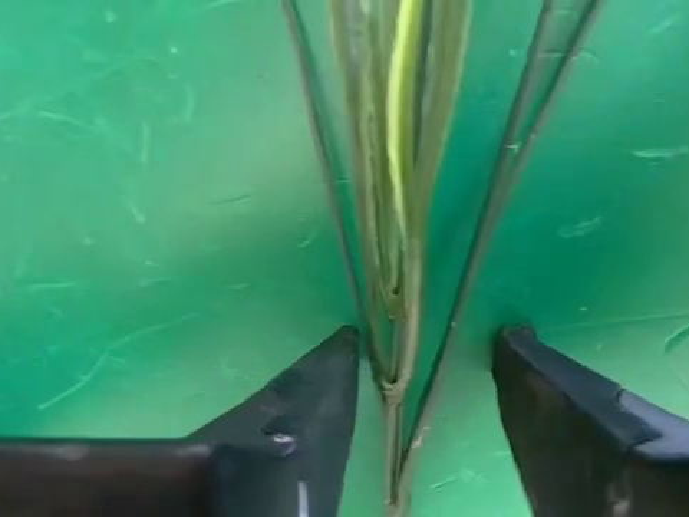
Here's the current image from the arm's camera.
I want to know how far the spot at pixel [656, 145] is from the camera. In cm, please. Roughly is fine.

7cm

How far from the spot at pixel [656, 145] is the spot at pixel [289, 98] in cm? Roughly is fine.

6cm

What's the camera depth reading for the spot at pixel [411, 302] in cm? Roughly is fine.

9cm

What's the camera depth reading for the spot at pixel [312, 315] in cm? Roughly is fine.

10cm

i need the depth for the spot at pixel [289, 98]
In cm, please. Roughly is fine.

8cm

